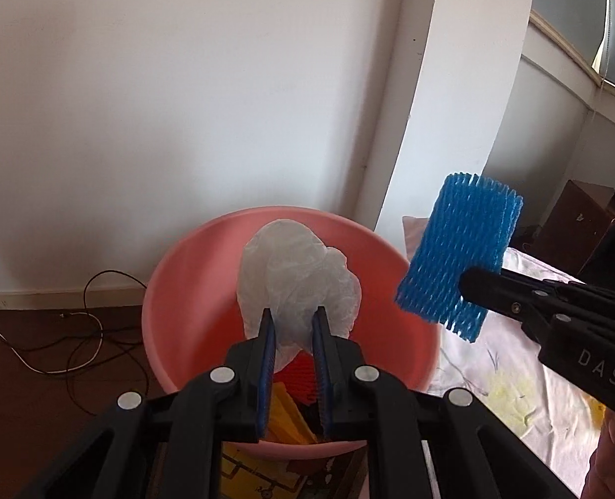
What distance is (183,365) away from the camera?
0.745ft

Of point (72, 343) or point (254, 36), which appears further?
point (72, 343)

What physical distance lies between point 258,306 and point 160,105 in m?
0.50

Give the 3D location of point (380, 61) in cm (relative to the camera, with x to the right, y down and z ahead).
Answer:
(14.9, -37.3, 51.1)

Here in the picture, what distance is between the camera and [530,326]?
103 mm

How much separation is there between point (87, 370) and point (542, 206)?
2.01 m

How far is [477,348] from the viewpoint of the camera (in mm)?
243

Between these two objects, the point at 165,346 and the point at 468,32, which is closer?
the point at 165,346

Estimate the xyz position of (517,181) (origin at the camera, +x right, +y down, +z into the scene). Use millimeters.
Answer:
(915, -287, 1068)

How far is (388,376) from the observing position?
7.8 centimetres

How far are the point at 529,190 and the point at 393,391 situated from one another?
1511mm

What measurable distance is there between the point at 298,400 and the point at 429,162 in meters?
0.51

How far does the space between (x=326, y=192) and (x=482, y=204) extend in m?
0.56

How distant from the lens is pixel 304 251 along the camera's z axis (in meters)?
0.12

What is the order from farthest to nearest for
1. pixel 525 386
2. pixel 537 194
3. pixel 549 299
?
pixel 537 194, pixel 525 386, pixel 549 299

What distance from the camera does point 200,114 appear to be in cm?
49.3

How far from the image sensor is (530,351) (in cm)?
24.5

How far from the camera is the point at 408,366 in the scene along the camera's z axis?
21.8cm

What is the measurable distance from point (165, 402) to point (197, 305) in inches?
8.53

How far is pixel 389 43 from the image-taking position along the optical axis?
0.48 m

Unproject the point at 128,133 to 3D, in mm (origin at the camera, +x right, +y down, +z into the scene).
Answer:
(-334, -217, 467)

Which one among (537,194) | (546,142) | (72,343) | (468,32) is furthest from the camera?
(537,194)

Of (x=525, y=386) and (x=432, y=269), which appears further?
(x=525, y=386)
